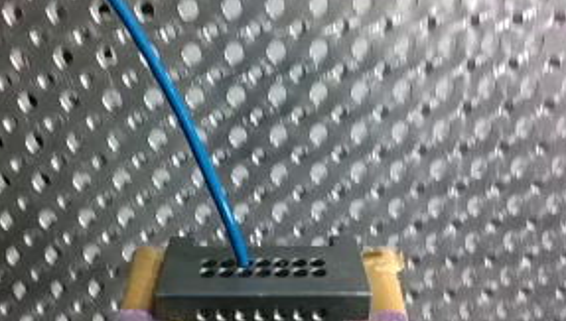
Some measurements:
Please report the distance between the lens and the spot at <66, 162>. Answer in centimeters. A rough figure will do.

29 centimeters

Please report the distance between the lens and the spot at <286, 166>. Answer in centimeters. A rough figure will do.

30 centimeters

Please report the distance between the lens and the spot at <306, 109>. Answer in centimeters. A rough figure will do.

29 centimeters

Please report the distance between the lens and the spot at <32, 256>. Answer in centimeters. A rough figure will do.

31 centimeters

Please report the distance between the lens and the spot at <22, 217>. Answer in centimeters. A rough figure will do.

30 centimeters

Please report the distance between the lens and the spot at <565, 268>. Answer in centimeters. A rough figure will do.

32 centimeters

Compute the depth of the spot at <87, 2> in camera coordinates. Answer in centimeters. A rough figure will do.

27 centimeters

